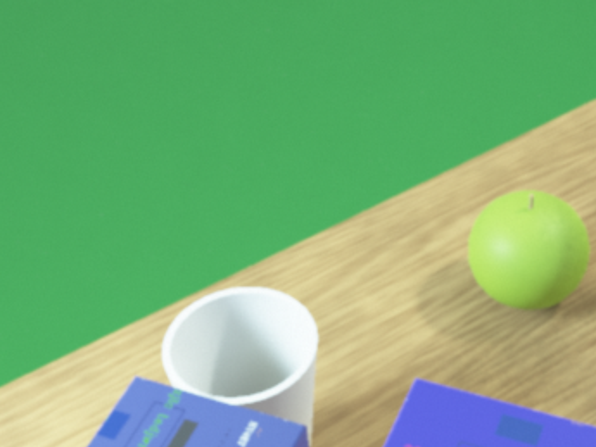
What's the depth of the surface at (349, 408) in this frame?
A) 4 ft B) 12 ft C) 7 ft D) 2 ft
D)
What's the camera's distance to the surface at (170, 100)?
A) 7 ft B) 4 ft
A)
In this photo, does the surface at (277, 335) lie less than 3 ft from the point the shot was taken from?
A) No B) Yes
B)
Please report the distance between the lens and the surface at (185, 378).
A) 2 ft B) 1 ft
A)
